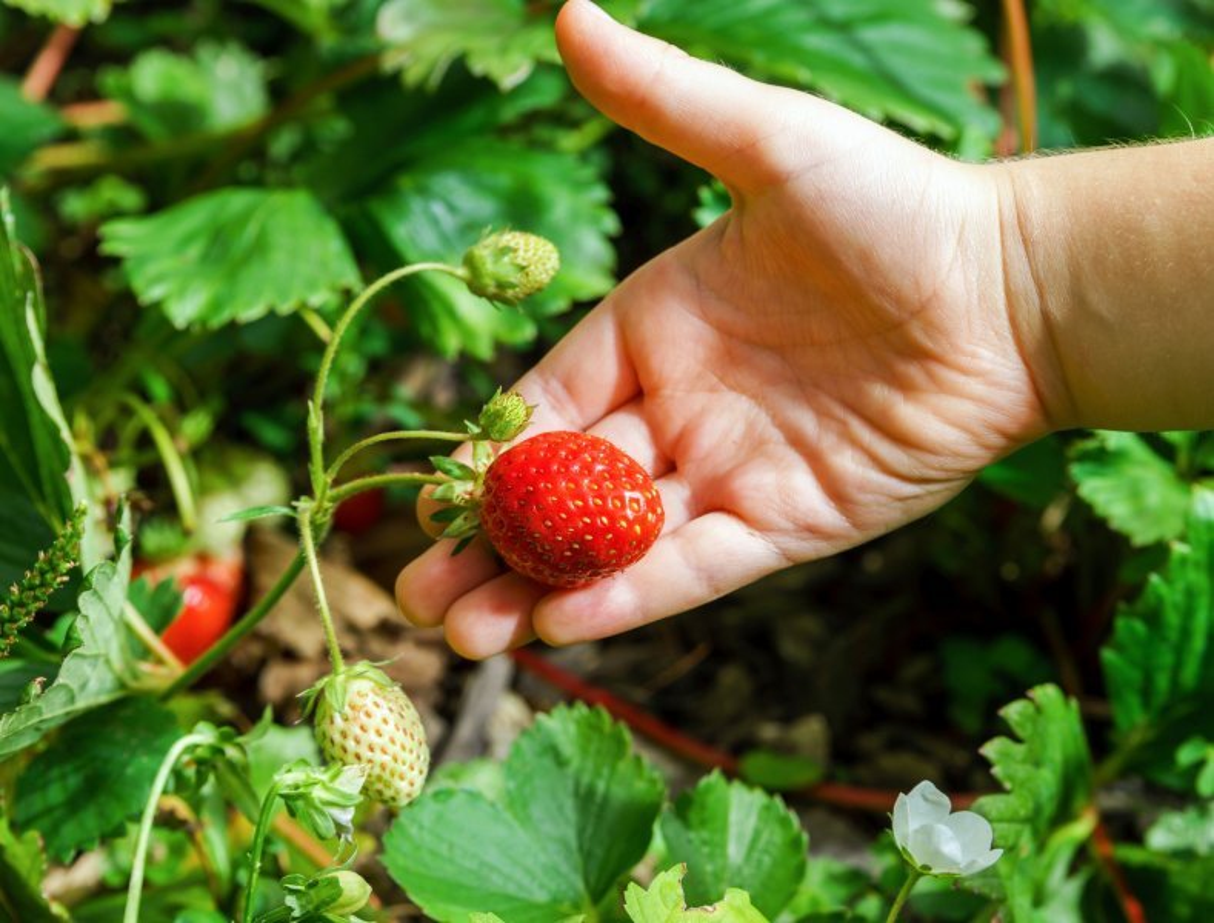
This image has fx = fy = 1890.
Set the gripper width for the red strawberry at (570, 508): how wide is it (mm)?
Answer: Looks like 27 mm.
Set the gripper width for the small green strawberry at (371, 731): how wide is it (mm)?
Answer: Looks like 17 mm.
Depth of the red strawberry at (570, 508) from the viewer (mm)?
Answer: The camera is 322 mm from the red strawberry at (570, 508).
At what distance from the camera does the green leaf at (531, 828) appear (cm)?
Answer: 35.4 cm.
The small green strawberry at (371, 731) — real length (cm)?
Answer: It's 2.4 cm long.
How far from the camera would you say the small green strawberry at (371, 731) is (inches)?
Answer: About 12.3 in.
